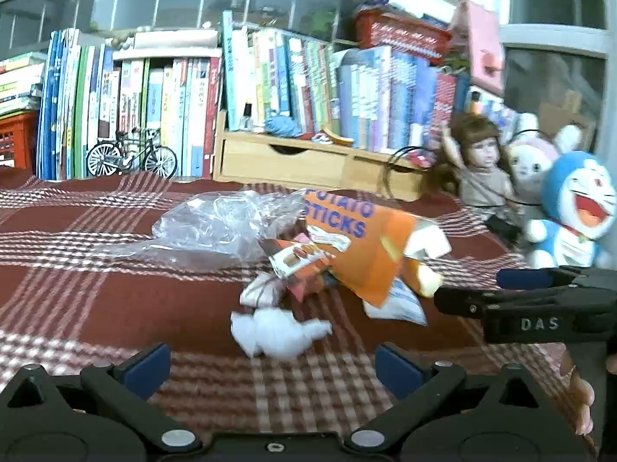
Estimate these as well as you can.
[request] To shift a digital zoom from framing the white tissue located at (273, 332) to framing the model bicycle, which horizontal direction must the view pan in the image, right or left?
[reply] left
[request] Compared with the model bicycle, does the white tissue need the focus ring turned more toward minimum focus?
[reply] yes
[request] A curtain is lowered over the photo from its top edge. Which of the model bicycle or the white tissue gets covered first?
[reply] the model bicycle
[request] Suppose a detector swapped the horizontal pixel positions of the white tissue and the model bicycle, with x growing rightward. Would the x-value it gives the model bicycle be too small or too large?
[reply] too large
[request] Someone ordered these by distance from the lens, farthest first: the white tissue, then the model bicycle. Is that wrong or correct?
[reply] wrong
[request] With y pointing up, when moving the mouse from the model bicycle to the white tissue, is the vertical offset negative or positive?
[reply] negative
